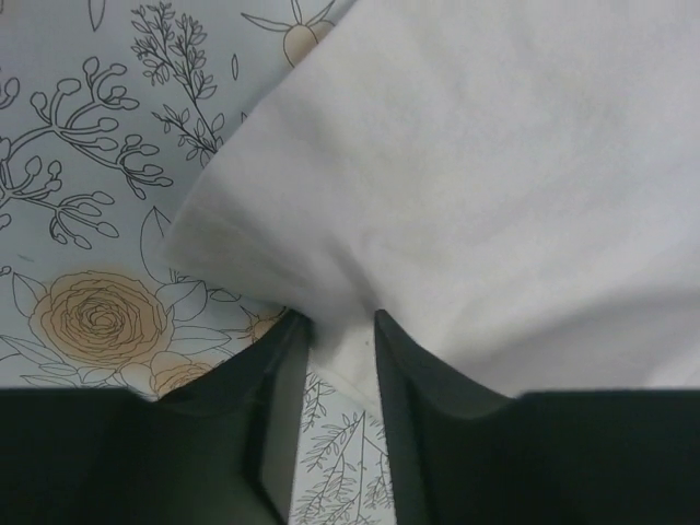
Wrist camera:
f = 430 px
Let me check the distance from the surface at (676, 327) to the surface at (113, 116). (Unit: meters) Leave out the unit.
0.230
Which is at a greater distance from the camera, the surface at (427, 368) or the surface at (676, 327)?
surface at (676, 327)
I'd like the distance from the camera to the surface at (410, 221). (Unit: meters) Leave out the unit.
0.140
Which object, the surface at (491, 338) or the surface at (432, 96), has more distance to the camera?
surface at (491, 338)
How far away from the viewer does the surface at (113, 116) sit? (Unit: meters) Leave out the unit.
0.109
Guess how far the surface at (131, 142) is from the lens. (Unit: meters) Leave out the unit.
0.113
